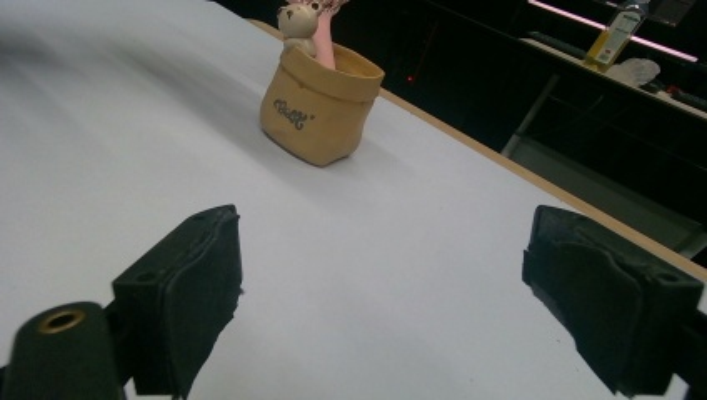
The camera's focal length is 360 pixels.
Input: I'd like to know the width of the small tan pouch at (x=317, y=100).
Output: Around 77 millimetres.
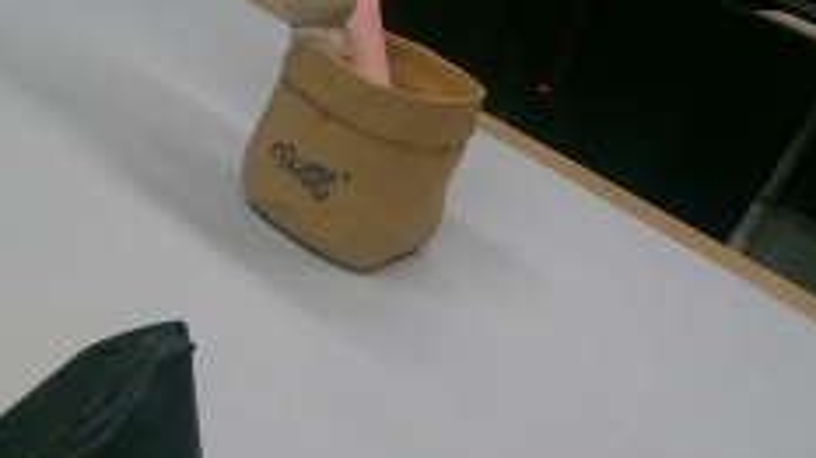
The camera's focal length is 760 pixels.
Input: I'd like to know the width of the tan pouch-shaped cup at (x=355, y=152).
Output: Around 75 millimetres.
